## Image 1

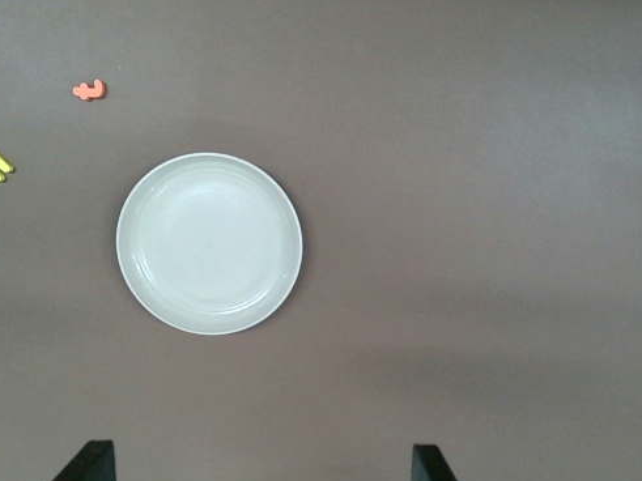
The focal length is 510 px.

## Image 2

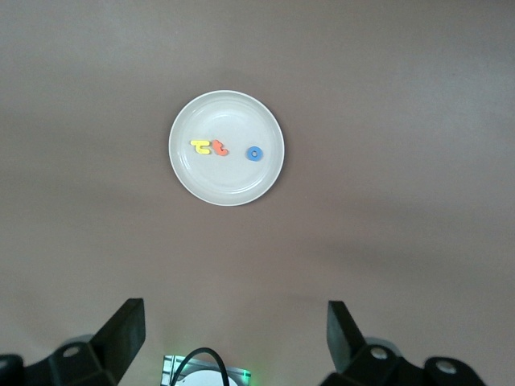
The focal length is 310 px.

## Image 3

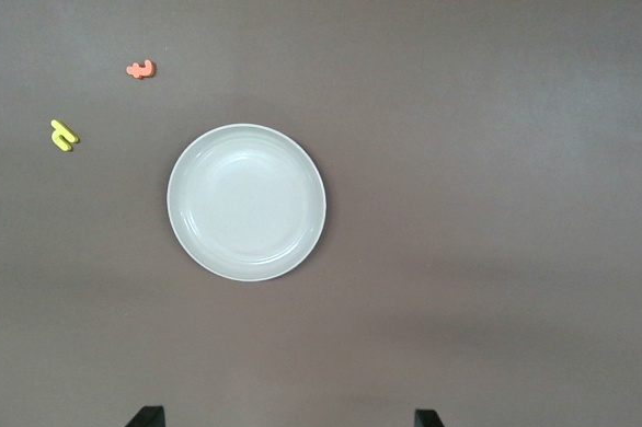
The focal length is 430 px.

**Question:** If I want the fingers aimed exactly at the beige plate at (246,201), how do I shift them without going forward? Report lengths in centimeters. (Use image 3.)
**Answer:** 8.2 left, 9.5 up

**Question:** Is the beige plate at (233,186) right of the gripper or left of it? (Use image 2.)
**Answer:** left

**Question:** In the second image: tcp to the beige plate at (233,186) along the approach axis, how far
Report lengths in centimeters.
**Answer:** 41.1

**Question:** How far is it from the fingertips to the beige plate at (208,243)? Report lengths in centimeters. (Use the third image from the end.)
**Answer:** 41.7

